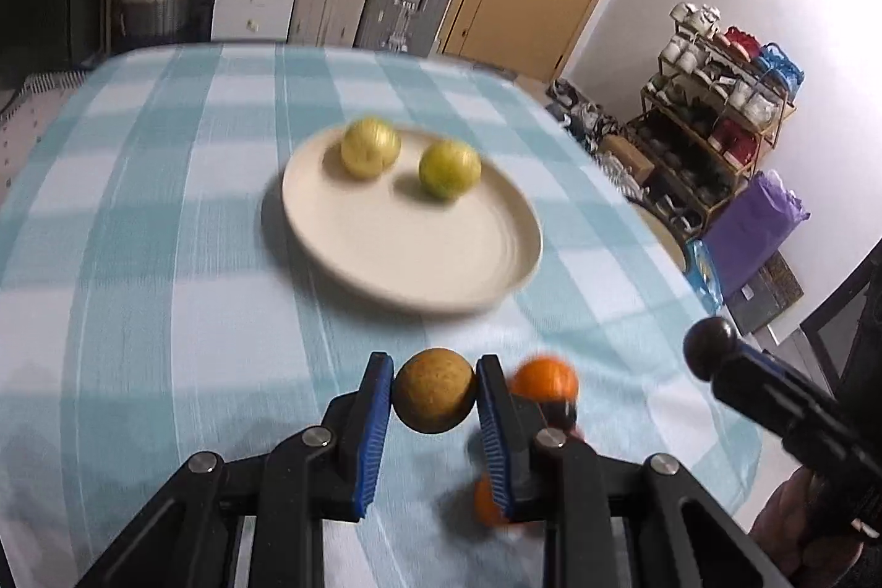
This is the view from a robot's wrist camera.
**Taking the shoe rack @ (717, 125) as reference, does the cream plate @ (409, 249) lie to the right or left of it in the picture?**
Left.

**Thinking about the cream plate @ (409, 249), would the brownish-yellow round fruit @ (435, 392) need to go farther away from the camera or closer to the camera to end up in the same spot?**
Farther.

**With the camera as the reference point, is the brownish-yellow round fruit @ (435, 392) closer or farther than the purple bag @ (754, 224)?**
Closer.

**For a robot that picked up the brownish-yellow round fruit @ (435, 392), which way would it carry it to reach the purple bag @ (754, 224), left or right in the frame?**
Right.

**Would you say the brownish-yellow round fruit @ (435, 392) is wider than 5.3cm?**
No.

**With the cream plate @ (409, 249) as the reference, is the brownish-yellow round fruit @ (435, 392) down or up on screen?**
Down.

